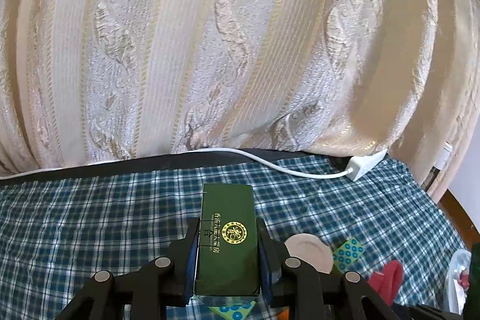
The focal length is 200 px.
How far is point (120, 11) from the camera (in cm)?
17.3
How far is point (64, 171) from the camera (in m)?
0.312
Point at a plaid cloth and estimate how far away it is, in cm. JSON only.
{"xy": [61, 230], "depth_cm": 21.4}
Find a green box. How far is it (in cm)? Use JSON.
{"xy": [228, 278], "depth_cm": 8.5}
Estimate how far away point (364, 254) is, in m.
0.226
